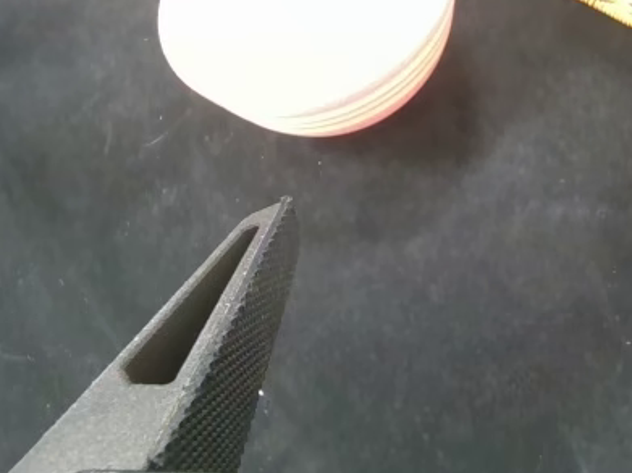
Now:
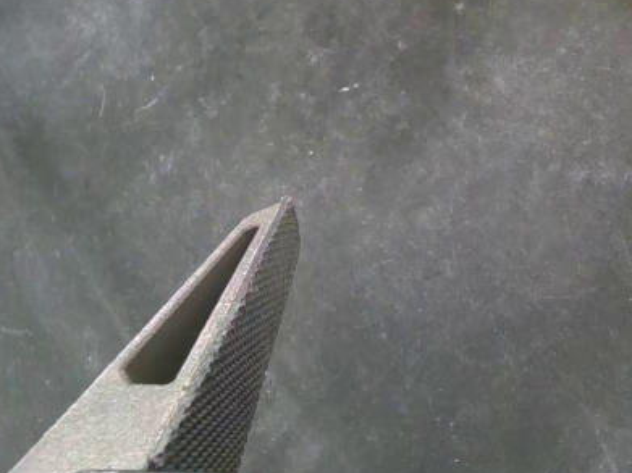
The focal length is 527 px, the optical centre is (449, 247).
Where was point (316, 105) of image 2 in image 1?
[313, 144]
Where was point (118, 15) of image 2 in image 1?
[125, 57]
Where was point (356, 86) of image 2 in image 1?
hidden
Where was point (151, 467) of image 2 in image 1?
on the gripper
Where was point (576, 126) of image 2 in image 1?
[553, 164]
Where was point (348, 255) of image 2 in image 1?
[341, 284]
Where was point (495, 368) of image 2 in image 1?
[479, 389]
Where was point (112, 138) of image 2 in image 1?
[116, 172]
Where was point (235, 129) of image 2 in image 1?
[235, 165]
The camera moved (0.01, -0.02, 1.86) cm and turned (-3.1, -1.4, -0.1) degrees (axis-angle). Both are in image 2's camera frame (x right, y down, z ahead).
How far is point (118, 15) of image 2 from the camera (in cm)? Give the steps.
In image 1: (125, 57)
Lens distortion: small
Corrected for the turn = (125, 57) rotated by (3.1, 1.4, 0.1) degrees = (136, 27)
Disparity in x = 136 − 118 = 18 px
Pixels from centre = 136 − 449 = -313 px
Depth = (focal length × move right − pixels from centre × move ahead) ÷ disparity = (527 × 0.01 − (-313) × 1.86) ÷ 18 = (5.27 − (-582.18)) ÷ 18 = 587.45 ÷ 18 = 32.6 cm
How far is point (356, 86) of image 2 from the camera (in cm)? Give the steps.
In image 1: hidden, so can't triangulate
Estimated depth ≈ 28.1 cm
